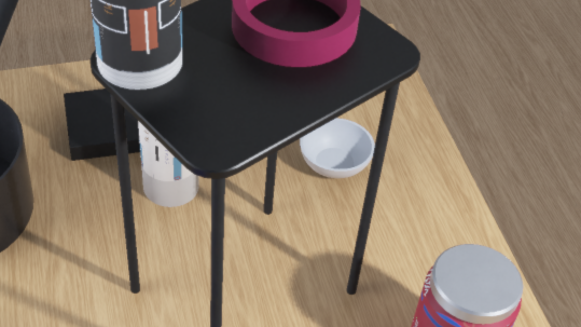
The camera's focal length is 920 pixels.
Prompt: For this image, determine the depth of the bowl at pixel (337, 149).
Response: 1035 millimetres

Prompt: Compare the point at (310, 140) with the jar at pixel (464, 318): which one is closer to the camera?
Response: The jar at pixel (464, 318)

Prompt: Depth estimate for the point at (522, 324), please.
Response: 896 millimetres

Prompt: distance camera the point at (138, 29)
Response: 613 millimetres

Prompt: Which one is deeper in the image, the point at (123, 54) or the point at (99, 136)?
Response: The point at (99, 136)

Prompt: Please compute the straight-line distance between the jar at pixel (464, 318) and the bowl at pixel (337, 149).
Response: 327 millimetres

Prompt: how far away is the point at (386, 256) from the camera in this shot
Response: 941 millimetres

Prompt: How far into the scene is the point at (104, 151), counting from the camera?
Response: 1002 millimetres

